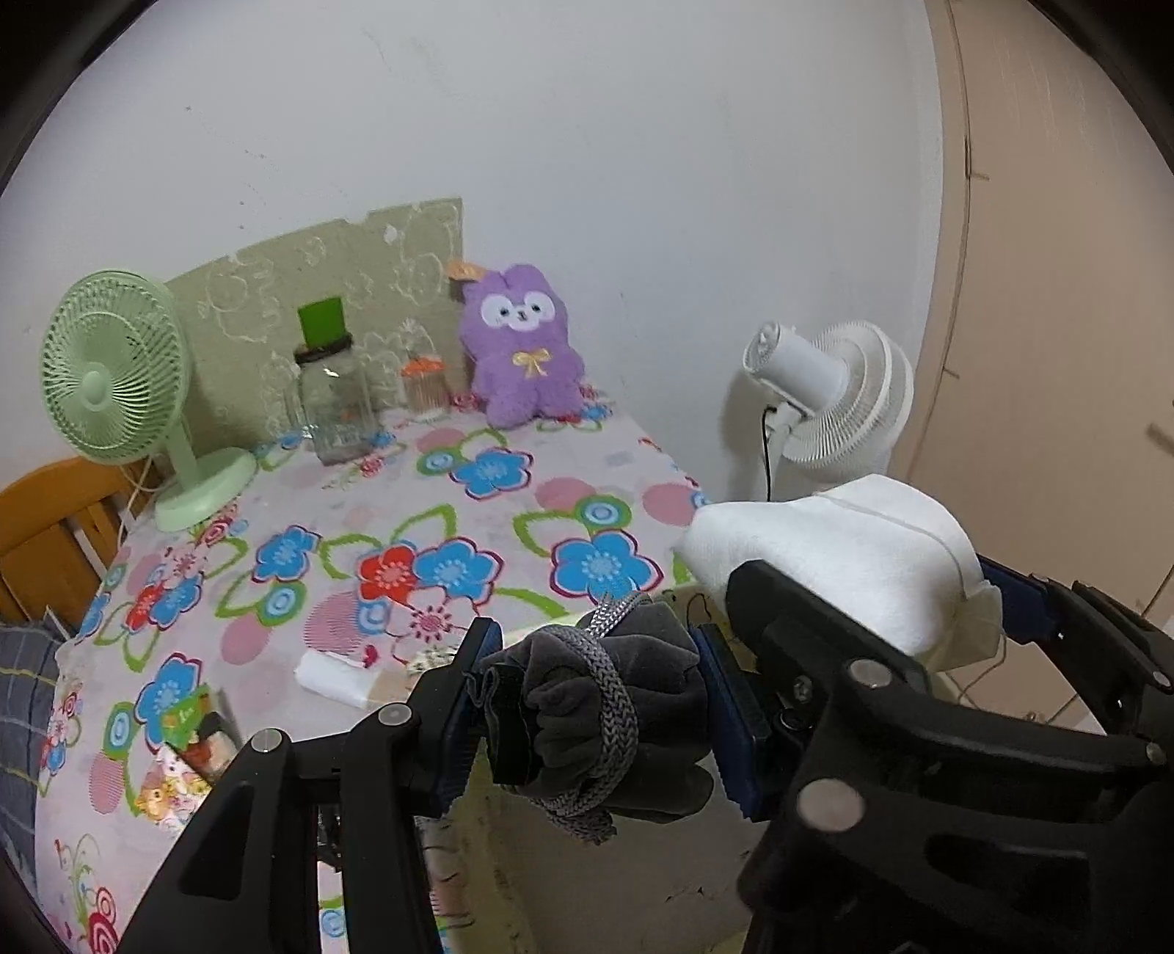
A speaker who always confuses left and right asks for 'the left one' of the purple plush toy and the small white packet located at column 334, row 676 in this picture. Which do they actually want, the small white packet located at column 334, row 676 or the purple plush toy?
the purple plush toy
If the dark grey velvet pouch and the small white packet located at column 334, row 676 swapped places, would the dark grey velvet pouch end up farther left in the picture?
yes
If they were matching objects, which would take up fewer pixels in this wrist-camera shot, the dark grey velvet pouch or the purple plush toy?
the purple plush toy
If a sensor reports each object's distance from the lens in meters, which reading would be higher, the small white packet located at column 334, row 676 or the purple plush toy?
the purple plush toy
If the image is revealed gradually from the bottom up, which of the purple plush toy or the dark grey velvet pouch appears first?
the dark grey velvet pouch
